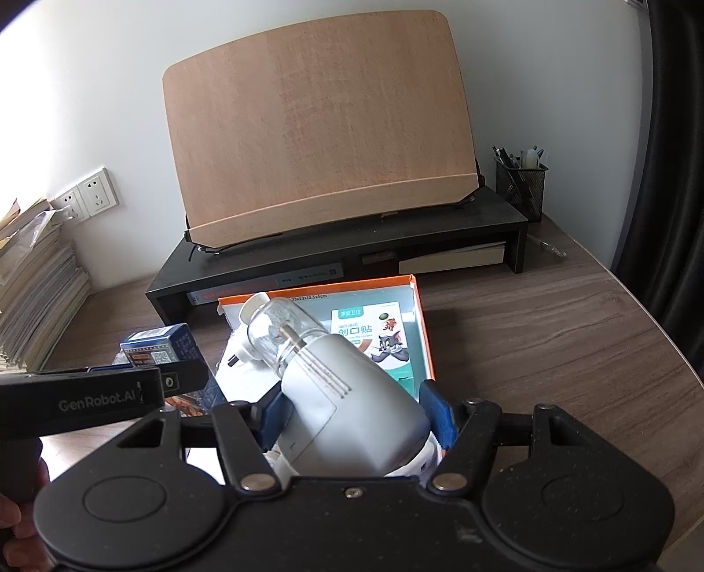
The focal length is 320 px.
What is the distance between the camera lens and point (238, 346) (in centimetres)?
31.8

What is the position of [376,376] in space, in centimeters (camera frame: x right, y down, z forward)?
(0.8, 2.3, 11.0)

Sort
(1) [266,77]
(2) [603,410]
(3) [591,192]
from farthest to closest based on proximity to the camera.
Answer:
(3) [591,192] > (1) [266,77] > (2) [603,410]

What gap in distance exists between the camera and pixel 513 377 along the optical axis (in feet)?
0.894

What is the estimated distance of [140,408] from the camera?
10.3cm

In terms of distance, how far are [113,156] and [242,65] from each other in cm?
32.3

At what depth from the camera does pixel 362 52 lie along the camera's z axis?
30.9cm

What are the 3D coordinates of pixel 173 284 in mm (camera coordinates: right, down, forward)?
(-224, -30, 364)

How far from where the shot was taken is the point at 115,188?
1.532 ft

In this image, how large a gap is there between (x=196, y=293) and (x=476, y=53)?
576 millimetres

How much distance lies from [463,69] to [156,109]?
1.656 feet

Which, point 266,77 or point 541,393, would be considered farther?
point 266,77

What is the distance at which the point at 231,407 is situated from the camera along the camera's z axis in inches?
3.64

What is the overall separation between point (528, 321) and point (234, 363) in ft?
1.046

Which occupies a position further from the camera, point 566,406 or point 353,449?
point 566,406

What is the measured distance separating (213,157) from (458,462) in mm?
422

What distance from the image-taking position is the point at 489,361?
291 millimetres

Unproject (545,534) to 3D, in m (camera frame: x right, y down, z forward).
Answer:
(0.032, 0.037, 0.037)

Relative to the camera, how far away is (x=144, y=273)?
0.580 meters

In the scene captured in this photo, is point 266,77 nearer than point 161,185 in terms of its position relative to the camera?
Yes

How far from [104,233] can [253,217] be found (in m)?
0.414

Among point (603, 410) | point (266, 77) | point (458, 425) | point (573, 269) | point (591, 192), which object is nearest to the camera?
point (458, 425)

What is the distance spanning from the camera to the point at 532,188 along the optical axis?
1.461 feet
